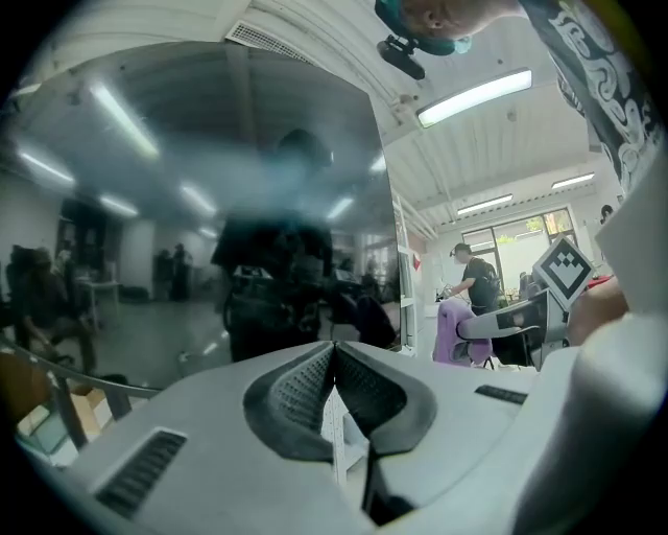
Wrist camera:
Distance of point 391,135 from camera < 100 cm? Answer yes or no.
no
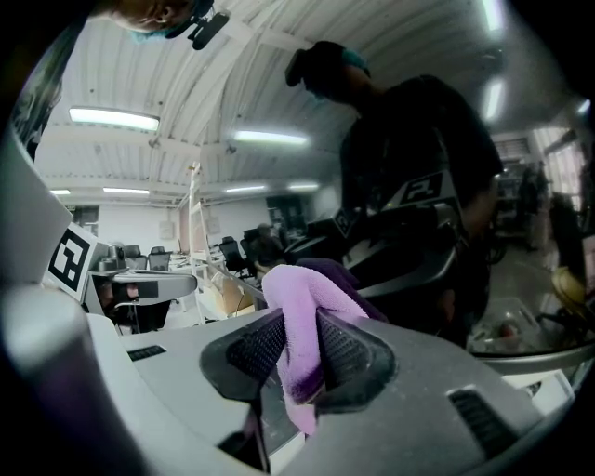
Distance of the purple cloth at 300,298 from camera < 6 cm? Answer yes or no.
no
